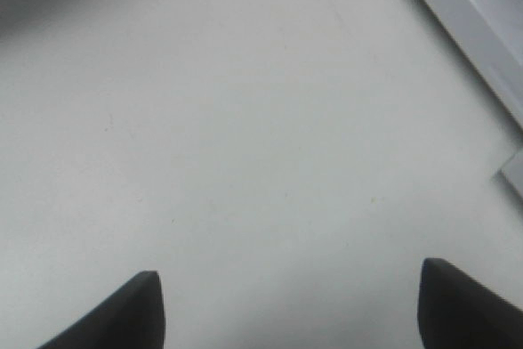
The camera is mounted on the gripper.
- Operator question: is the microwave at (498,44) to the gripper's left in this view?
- nope
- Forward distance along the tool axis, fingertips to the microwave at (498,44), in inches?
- 5.7 inches
